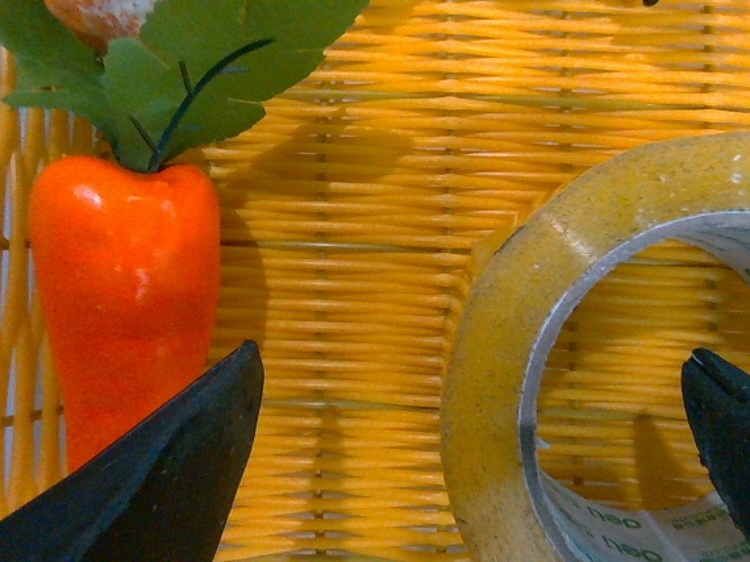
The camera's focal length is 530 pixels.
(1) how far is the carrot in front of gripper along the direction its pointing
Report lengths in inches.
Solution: 0.6 inches
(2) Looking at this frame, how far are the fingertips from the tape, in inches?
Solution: 0.5 inches
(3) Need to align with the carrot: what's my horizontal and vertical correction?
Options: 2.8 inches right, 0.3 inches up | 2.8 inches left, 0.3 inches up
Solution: 2.8 inches left, 0.3 inches up
